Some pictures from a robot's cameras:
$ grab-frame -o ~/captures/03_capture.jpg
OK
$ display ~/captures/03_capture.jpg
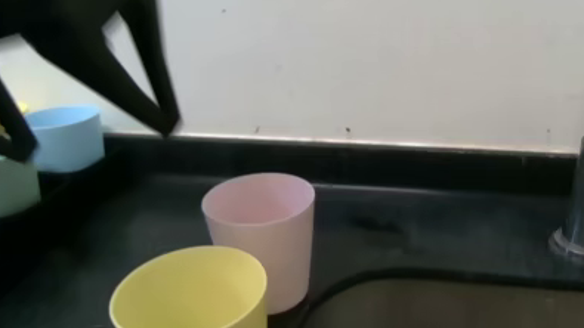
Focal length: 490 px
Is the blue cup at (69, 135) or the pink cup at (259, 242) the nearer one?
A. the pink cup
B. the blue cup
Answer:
A. the pink cup
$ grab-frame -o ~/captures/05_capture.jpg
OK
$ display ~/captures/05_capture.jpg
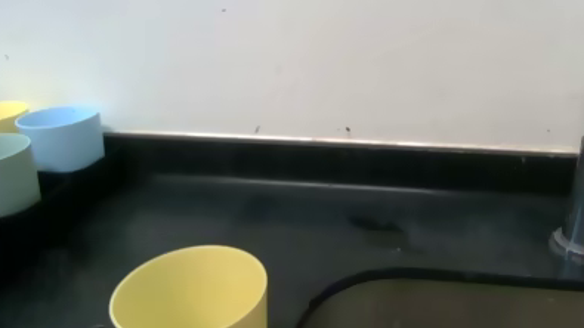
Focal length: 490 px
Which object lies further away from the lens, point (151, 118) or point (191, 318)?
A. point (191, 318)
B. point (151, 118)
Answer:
B. point (151, 118)
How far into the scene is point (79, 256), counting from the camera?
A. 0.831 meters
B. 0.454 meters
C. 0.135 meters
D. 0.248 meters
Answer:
B. 0.454 meters
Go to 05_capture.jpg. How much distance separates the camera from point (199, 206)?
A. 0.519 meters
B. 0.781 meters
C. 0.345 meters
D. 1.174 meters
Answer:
A. 0.519 meters
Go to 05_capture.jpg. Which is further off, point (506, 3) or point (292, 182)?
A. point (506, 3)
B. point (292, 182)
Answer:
B. point (292, 182)
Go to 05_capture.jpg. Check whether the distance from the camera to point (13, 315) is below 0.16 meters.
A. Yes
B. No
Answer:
B. No
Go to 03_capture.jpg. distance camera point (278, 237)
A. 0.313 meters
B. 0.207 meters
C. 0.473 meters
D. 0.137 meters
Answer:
A. 0.313 meters
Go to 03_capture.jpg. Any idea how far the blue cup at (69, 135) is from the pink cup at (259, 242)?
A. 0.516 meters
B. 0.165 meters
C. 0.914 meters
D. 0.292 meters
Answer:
D. 0.292 meters
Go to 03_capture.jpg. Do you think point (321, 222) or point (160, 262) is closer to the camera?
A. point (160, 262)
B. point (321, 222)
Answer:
A. point (160, 262)
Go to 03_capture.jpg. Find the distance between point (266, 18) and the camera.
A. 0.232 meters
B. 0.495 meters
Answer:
B. 0.495 meters
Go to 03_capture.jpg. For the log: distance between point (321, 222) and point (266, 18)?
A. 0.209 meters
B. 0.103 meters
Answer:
A. 0.209 meters
